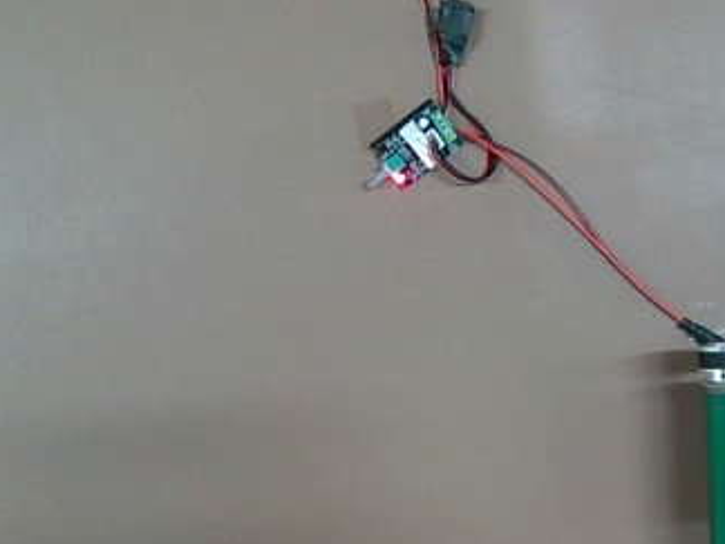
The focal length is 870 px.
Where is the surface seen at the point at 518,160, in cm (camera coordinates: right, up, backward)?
(10.0, 7.1, -56.0)

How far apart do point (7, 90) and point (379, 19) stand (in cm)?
24.3

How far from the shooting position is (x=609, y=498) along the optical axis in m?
0.56

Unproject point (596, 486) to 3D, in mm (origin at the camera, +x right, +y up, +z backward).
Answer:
(157, -143, -557)

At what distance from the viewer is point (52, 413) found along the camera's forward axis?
60.3 cm

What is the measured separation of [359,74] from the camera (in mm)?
572

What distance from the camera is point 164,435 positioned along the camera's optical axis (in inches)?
23.37

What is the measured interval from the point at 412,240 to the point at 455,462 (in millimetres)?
149

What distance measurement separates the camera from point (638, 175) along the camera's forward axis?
55.0 centimetres

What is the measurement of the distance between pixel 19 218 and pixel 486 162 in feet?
1.01

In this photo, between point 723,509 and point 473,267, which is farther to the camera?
point 473,267

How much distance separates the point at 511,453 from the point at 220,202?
0.25m

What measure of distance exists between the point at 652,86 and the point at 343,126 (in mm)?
197

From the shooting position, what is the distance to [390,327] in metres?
0.57

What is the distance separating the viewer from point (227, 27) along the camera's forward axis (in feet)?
1.91

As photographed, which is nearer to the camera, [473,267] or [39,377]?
[473,267]

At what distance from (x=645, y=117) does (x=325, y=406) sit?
27.9 cm

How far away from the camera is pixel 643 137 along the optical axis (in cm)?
54.9

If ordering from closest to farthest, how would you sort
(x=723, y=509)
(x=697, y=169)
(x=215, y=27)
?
(x=723, y=509)
(x=697, y=169)
(x=215, y=27)

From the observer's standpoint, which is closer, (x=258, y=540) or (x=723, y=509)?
(x=723, y=509)

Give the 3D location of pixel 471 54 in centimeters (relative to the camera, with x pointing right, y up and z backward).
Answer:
(7.0, 13.5, -56.2)

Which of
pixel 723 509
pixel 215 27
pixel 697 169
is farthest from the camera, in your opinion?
pixel 215 27

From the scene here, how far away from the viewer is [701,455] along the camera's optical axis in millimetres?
547
